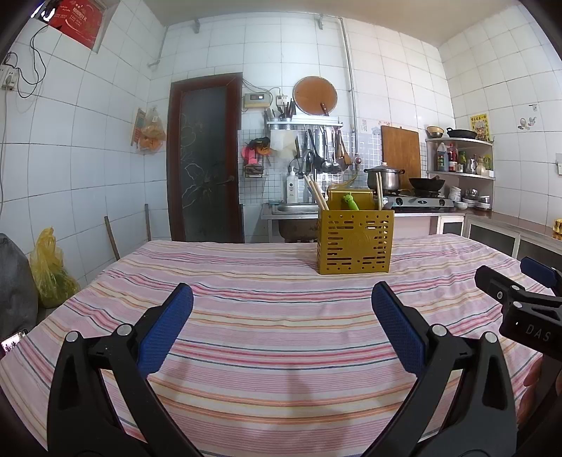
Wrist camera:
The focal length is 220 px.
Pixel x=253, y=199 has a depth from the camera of 1.69 metres.
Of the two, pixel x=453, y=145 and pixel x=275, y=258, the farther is pixel x=453, y=145.
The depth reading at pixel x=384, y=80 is 1.54 metres.
